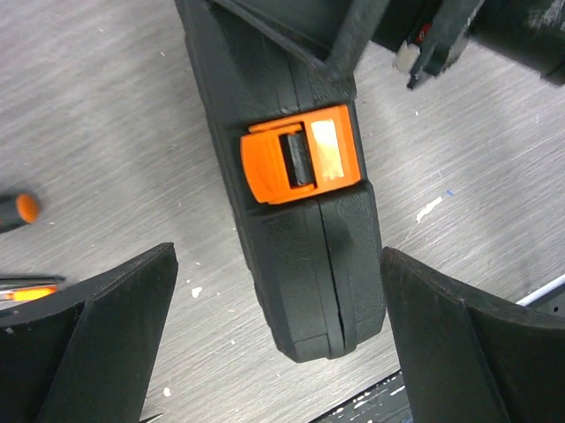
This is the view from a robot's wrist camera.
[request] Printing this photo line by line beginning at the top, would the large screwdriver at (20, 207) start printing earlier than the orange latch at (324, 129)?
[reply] no
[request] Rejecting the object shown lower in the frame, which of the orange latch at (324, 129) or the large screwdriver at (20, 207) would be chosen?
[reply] the orange latch
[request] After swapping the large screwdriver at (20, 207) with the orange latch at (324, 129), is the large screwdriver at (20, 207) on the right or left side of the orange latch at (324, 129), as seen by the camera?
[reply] right
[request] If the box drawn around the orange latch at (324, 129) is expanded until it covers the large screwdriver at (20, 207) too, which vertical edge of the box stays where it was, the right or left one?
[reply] right
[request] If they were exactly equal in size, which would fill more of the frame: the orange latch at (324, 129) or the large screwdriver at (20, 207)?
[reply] the orange latch
